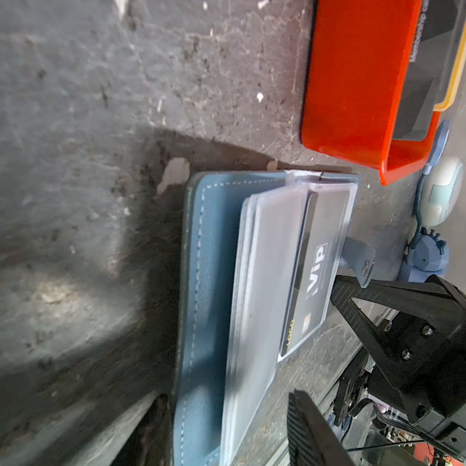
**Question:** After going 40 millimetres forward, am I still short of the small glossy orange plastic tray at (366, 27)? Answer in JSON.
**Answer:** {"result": true}

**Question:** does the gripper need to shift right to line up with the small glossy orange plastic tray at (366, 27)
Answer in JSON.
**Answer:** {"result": true}

